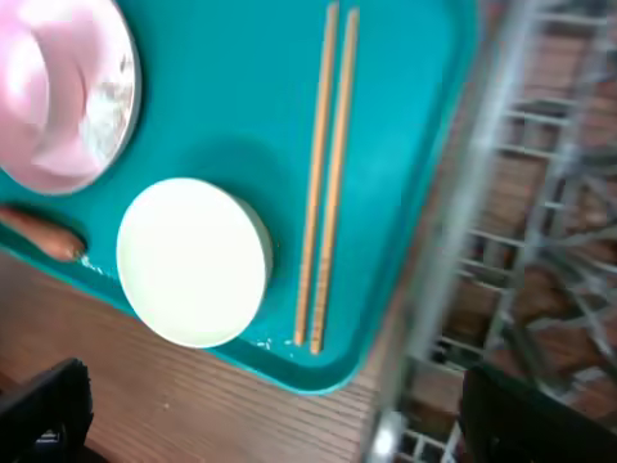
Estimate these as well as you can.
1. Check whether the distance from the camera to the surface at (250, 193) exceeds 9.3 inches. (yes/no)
Yes
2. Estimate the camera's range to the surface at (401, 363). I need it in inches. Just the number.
7.8
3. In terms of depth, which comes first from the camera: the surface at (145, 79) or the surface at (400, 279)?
surface at (400, 279)
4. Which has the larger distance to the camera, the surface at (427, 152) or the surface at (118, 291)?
surface at (118, 291)
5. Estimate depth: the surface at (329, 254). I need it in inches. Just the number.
11.9
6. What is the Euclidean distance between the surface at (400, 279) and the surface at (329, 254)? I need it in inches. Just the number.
2.0
